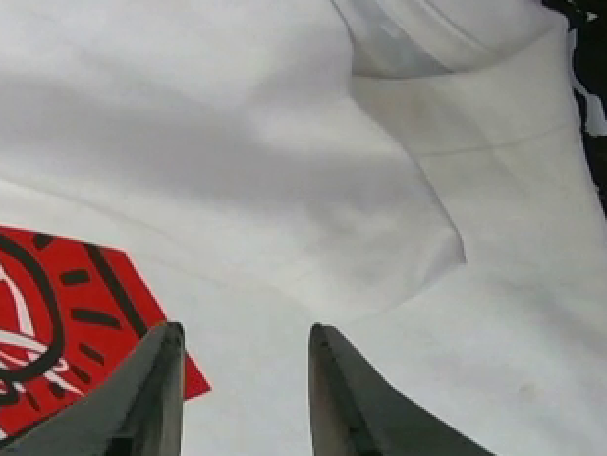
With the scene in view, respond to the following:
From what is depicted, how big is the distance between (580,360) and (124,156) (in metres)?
0.167

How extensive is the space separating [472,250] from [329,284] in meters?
0.048

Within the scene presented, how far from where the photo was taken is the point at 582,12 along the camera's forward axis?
0.201 meters

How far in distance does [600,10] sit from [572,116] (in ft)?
0.090

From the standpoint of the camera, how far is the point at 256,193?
0.240 m

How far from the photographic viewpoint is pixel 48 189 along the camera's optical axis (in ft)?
0.985

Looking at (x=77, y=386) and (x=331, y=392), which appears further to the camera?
(x=77, y=386)

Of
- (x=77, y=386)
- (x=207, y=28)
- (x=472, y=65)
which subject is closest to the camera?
(x=472, y=65)

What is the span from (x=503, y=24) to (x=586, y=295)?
0.081m

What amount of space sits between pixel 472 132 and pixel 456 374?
8.2cm

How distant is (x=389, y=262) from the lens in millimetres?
208

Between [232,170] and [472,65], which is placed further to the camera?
[232,170]

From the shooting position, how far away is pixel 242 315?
0.283m

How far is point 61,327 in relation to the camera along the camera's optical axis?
0.328 metres

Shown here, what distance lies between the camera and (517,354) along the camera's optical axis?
0.794 ft

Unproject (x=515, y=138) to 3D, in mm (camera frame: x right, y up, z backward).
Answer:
(58, 25, -216)

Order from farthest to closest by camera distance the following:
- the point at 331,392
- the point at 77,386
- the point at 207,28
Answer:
1. the point at 77,386
2. the point at 207,28
3. the point at 331,392

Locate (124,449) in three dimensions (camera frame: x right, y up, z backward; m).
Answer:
(-0.020, -0.025, -0.086)

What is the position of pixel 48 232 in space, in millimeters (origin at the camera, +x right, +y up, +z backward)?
(-105, -2, -309)

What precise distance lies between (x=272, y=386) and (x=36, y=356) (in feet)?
0.399

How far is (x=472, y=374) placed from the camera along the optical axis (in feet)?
0.825

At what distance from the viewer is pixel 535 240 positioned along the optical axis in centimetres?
22.7
